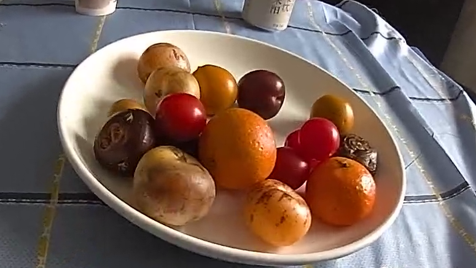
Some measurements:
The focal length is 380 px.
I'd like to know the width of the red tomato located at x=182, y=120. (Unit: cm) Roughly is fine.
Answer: My estimate is 3 centimetres.
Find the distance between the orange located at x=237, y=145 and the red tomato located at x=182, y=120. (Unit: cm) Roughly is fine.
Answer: roughly 4 centimetres
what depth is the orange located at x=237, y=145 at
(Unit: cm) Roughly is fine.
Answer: 21 centimetres or so.
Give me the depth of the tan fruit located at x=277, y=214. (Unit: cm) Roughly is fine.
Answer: I'd say 20 centimetres.
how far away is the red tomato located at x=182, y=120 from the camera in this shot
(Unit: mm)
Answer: It's about 221 millimetres away.
